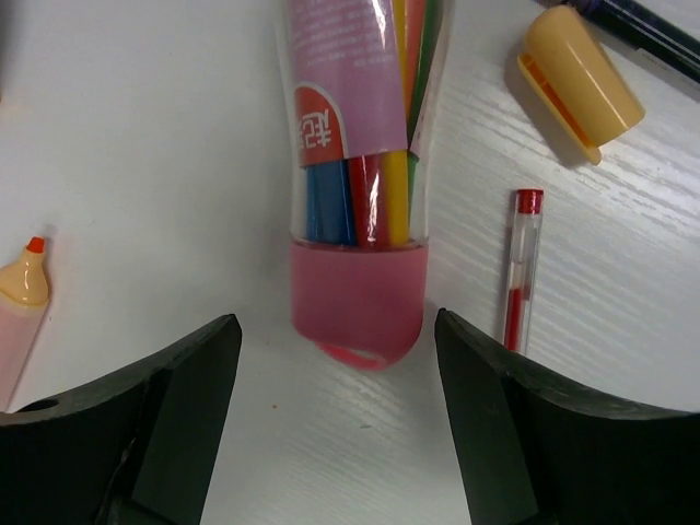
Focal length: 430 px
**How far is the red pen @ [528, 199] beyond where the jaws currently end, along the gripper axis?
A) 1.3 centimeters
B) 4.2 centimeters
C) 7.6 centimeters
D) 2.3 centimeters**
D)

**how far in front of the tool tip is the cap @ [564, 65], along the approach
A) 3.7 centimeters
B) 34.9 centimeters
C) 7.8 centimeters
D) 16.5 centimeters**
A)

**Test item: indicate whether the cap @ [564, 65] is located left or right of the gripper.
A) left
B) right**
B)

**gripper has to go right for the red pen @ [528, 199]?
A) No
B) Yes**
B)

